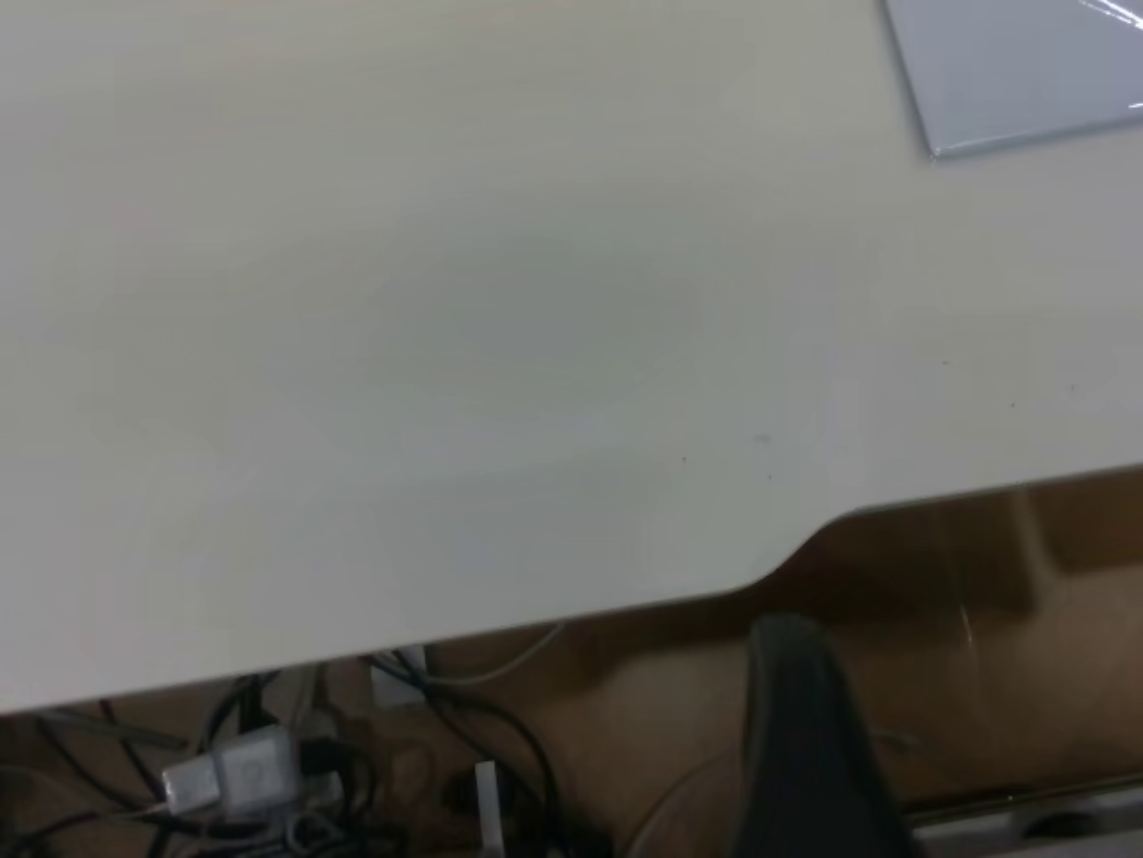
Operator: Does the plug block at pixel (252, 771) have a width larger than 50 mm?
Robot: yes
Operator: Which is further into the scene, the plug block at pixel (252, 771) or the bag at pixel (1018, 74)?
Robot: Looks like the plug block.
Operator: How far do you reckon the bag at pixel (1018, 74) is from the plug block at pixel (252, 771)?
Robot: approx 97.0 cm
